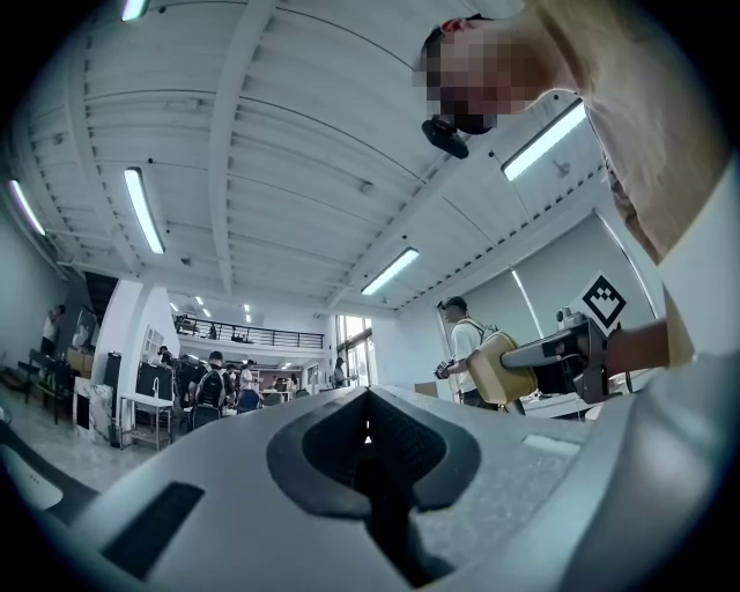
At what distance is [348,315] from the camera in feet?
12.727

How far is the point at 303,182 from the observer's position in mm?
1481

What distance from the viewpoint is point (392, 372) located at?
4437 mm

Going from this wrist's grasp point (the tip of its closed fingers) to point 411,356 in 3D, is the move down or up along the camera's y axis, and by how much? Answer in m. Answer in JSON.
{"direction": "down", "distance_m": 1.418}

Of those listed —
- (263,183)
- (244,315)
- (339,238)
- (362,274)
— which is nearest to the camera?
(263,183)

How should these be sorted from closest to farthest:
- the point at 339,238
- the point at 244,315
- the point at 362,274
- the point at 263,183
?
the point at 263,183
the point at 339,238
the point at 362,274
the point at 244,315

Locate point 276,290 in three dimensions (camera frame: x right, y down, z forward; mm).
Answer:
(-1773, -112, 3133)

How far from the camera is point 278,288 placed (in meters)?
3.108

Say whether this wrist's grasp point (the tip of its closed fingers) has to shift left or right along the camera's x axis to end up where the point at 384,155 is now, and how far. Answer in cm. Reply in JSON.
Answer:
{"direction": "right", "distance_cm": 14.0}

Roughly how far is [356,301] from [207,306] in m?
4.386

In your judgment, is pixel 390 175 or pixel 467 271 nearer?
pixel 390 175

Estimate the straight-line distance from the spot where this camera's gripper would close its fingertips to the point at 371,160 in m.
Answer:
1.838

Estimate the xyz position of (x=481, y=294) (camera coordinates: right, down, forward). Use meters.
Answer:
(2.221, -0.046, 3.064)

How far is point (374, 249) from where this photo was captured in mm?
2348

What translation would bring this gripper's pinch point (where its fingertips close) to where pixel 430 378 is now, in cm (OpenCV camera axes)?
(138.6, 179.4, 345.4)

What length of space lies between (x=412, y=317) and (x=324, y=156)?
12.024ft

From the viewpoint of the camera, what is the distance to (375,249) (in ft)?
7.627

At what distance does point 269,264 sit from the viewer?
2.478 meters

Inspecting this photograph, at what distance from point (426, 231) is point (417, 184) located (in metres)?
0.753

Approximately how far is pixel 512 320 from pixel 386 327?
120.22 inches

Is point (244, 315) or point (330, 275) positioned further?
point (244, 315)

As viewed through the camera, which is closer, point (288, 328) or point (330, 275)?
point (330, 275)

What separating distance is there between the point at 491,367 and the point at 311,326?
5009 millimetres

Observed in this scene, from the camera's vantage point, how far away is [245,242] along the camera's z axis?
1.964 meters

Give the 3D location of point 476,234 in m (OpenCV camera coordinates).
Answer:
(1.689, -0.977, 2.367)

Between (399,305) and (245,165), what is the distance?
405.2cm

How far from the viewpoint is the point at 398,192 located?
1718 millimetres
